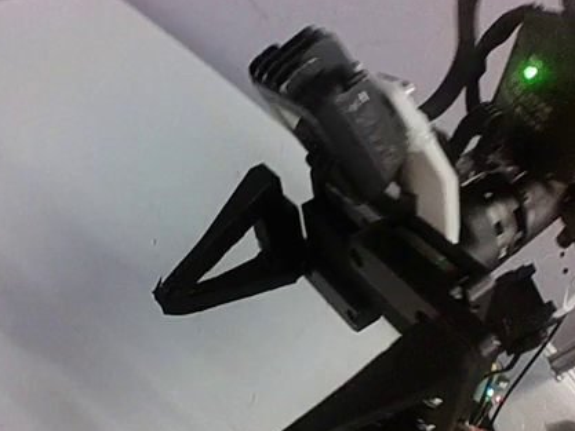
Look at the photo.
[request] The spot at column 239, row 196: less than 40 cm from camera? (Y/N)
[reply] Y
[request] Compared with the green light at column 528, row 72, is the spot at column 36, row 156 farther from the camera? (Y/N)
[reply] Y
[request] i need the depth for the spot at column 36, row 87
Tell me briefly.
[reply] The camera is 44.5 cm from the spot at column 36, row 87.
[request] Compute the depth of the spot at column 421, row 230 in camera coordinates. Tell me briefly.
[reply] Around 17.5 cm.
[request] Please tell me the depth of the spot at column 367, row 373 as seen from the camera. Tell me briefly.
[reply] Somewhere near 14.4 cm.
